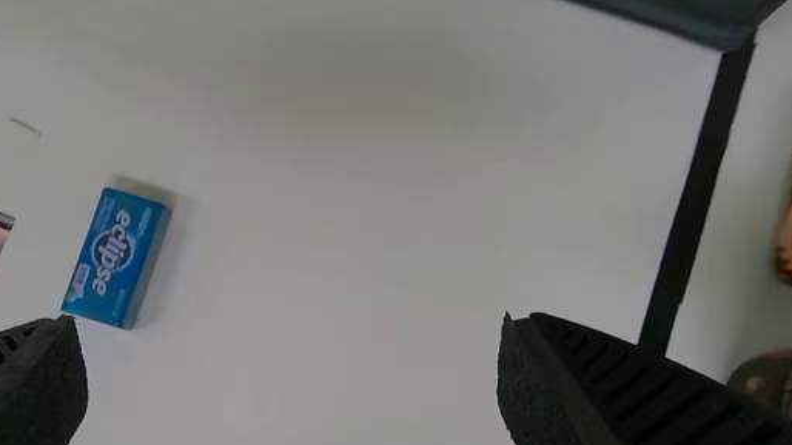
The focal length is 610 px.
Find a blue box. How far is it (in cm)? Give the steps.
Position in the image: (120, 248)
Opposite edges: (96, 319), (137, 196)
Apparent span = sqrt((137 - 96)^2 + (319 - 196)^2) = 130 px
True span ≈ 7.5 cm
Distance from the camera = focal length * true span / apparent span = 610 * 7.5 / 130 = 35.2 cm
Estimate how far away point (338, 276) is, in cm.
37.2
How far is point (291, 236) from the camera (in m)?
0.38
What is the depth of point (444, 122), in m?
0.39
